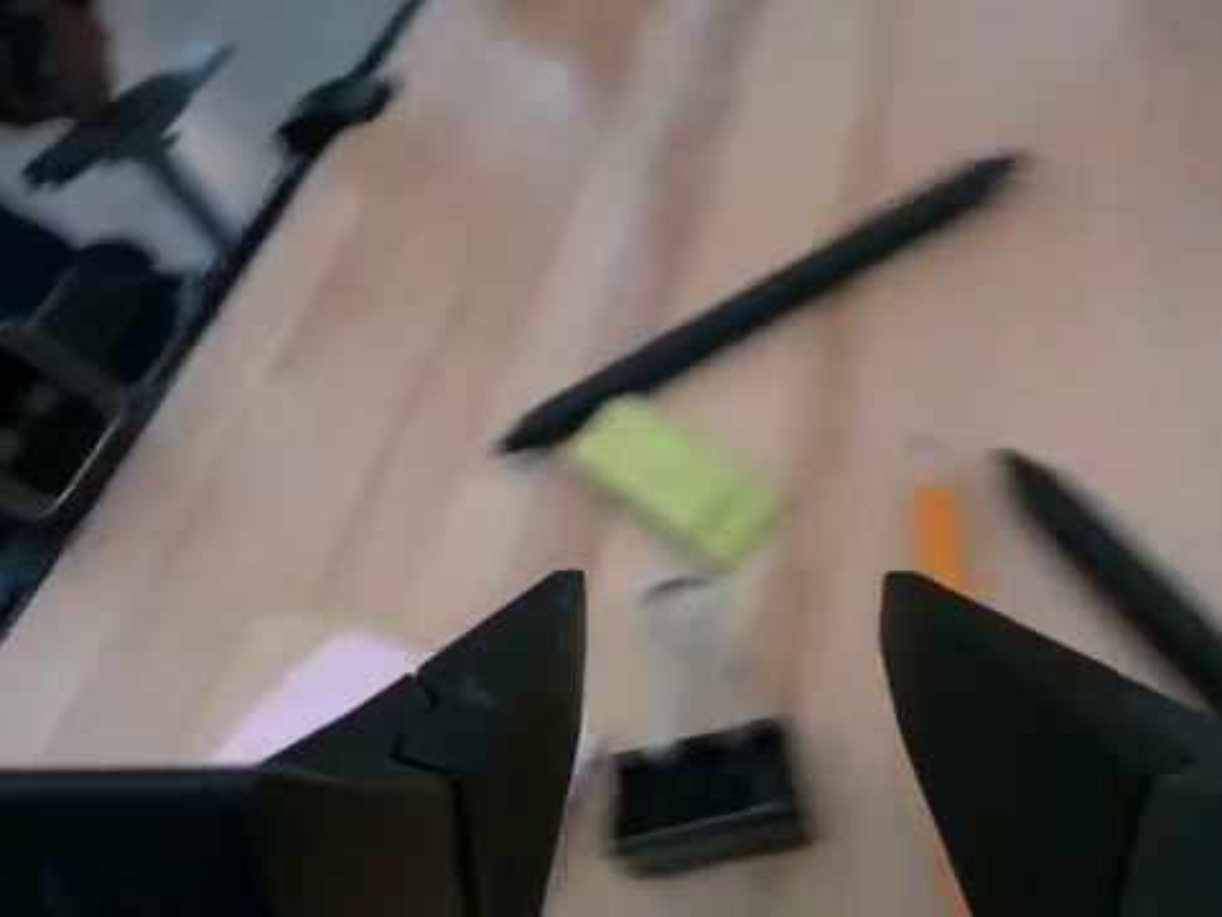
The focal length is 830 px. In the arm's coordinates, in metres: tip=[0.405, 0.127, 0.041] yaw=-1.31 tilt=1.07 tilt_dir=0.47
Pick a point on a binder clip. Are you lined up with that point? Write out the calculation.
Binder clip: pixel (696, 783)
Going straight down, the gripper lands at: (813, 730)
Offset right in the image ~ -0.019 m
Offset up in the image ~ -0.009 m
Image right, in the arm's axes = (cos(yaw), sin(yaw)) = (cos(-1.31), sin(-1.31)) = (0.258, -0.966)
Image up, in the arm's axes = (-sin(yaw), cos(yaw)) = (0.966, 0.258)
Move = offset right * image right + offset up * image up = -0.019 * (0.258, -0.966) + (-0.009) * (0.966, 0.258) = (-0.014, 0.016) m
Goal = tip + move = (0.405, 0.127) + (-0.014, 0.016) = (0.391, 0.143) m
Length of the move = sqrt((-0.014)**2 + 0.016**2) = 0.021 m
Lined up (within 0.02 m)? 0.021 >= 0.02, so no
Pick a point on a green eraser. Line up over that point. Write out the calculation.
Green eraser: pixel (670, 480)
Going straight down, the gripper lands at: (813, 730)
Offset right in the image ~ -0.023 m
Offset up in the image ~ 0.057 m
Image right, in the arm's axes = (cos(yaw), sin(yaw)) = (cos(-1.31), sin(-1.31)) = (0.258, -0.966)
Image up, in the arm's axes = (-sin(yaw), cos(yaw)) = (0.966, 0.258)
Move = offset right * image right + offset up * image up = -0.023 * (0.258, -0.966) + 0.057 * (0.966, 0.258) = (0.049, 0.037) m
Goal = tip + move = (0.405, 0.127) + (0.049, 0.037) = (0.454, 0.164) m
Length of the move = sqrt(0.049**2 + 0.037**2) = 0.061 m
Lined up already (within 0.02 m)? 0.061 >= 0.02, so no
